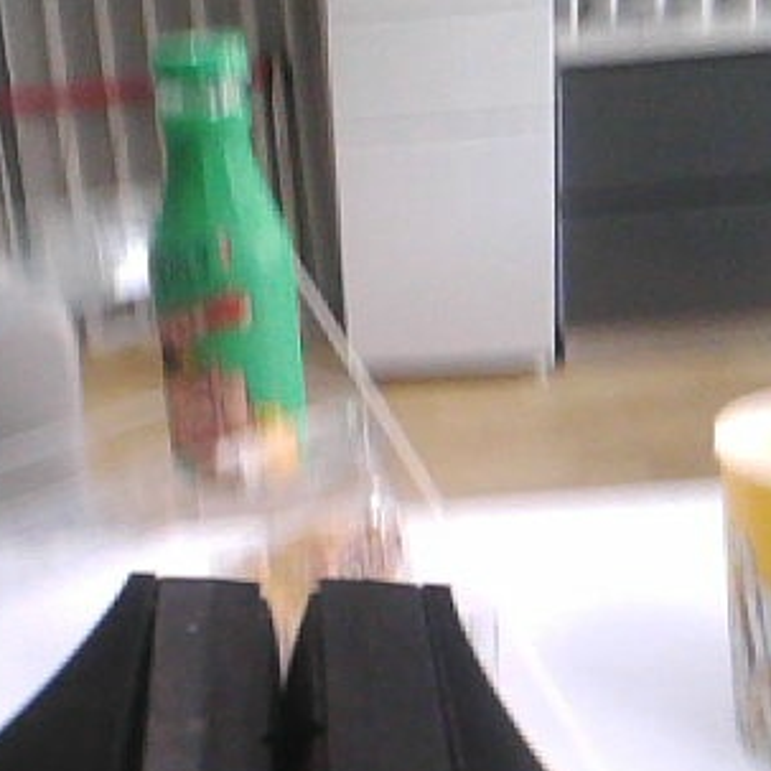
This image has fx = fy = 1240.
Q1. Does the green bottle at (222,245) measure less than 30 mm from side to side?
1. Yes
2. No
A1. 2

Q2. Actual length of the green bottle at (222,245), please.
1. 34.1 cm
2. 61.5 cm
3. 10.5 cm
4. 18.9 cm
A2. 4

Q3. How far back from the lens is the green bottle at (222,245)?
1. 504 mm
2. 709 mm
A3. 1

